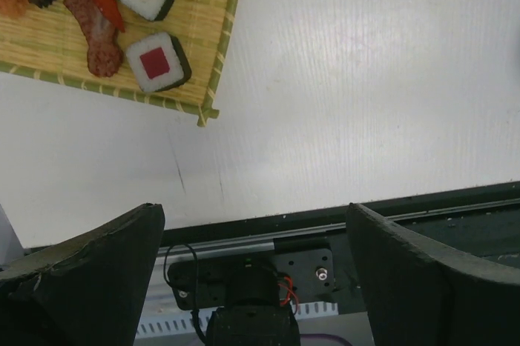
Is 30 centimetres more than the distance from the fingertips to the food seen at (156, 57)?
yes
